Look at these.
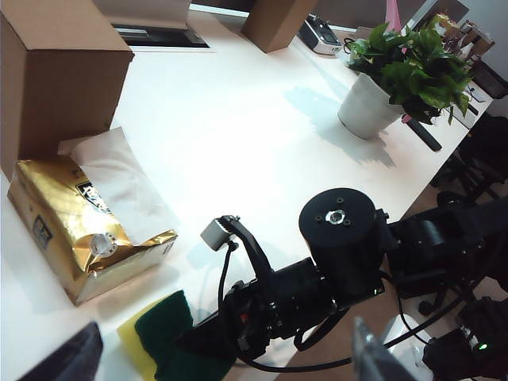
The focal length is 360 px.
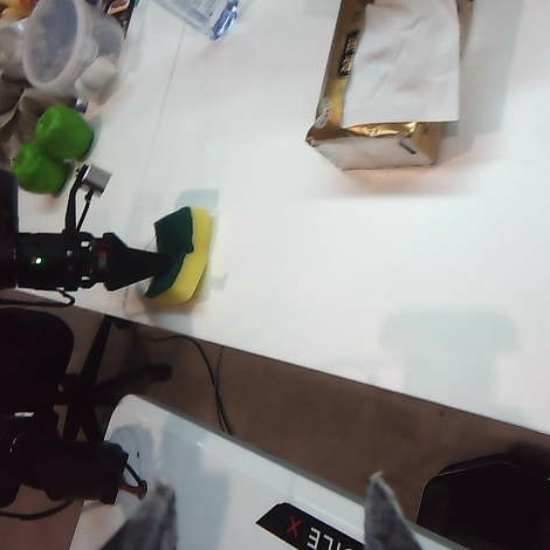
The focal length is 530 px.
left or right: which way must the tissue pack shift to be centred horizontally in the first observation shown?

Right.

